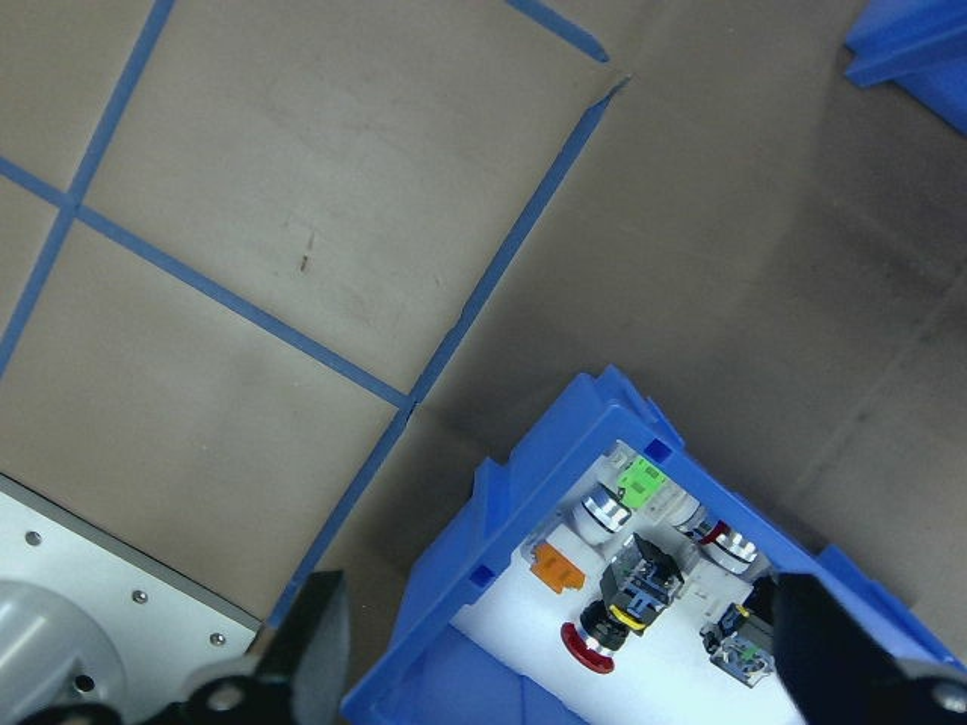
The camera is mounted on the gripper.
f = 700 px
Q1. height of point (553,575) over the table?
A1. 63 mm.

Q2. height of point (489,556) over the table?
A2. 139 mm.

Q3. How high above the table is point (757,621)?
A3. 60 mm.

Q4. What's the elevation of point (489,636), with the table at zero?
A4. 33 mm.

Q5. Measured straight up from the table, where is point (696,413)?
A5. 0 mm.

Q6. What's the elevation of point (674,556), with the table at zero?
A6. 38 mm.

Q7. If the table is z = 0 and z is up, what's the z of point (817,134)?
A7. 0 mm.

